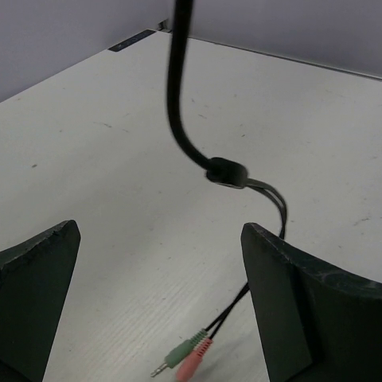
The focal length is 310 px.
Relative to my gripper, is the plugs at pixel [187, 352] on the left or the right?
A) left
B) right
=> B) right
